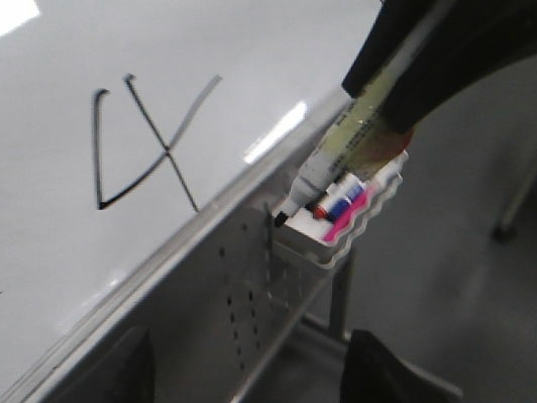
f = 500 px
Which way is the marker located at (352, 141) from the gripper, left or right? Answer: The answer is right.
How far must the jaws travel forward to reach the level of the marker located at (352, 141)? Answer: Still 111 millimeters.
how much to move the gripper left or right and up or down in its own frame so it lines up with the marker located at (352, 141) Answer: The gripper should go 45 millimeters to the right and 30 millimeters up.
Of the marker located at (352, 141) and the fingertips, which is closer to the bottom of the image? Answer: The fingertips are nearer the bottom of the image than the marker located at (352, 141).
